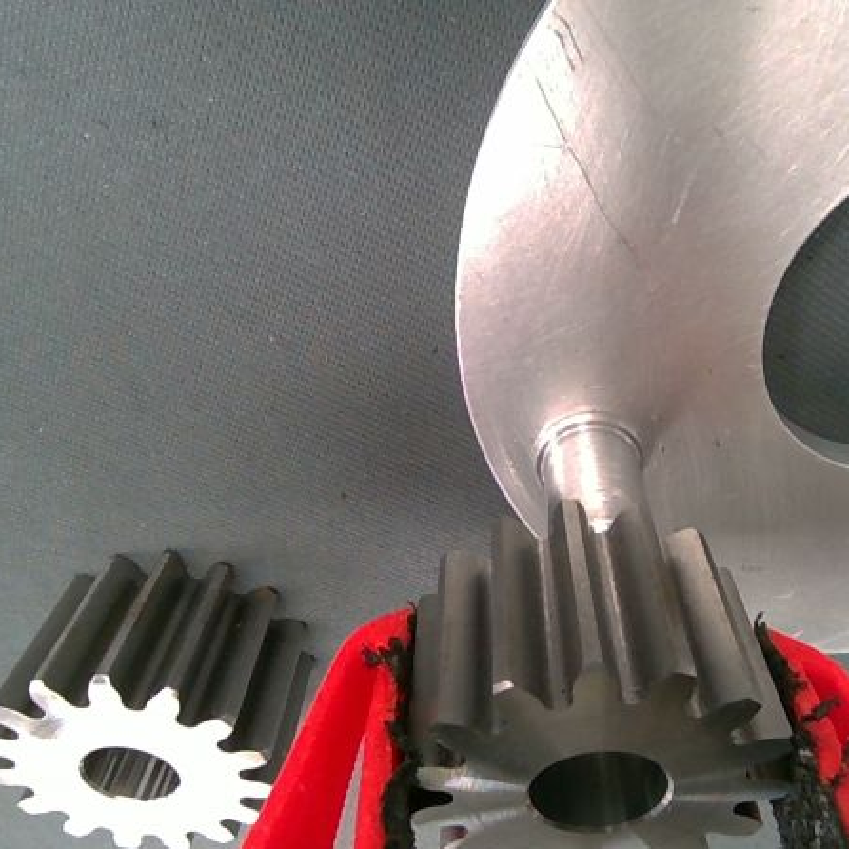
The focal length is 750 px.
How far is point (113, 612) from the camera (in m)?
0.131
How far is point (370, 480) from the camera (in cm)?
12.9
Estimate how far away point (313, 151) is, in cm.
9.8
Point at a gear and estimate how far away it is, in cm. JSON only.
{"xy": [158, 667], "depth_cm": 12.4}
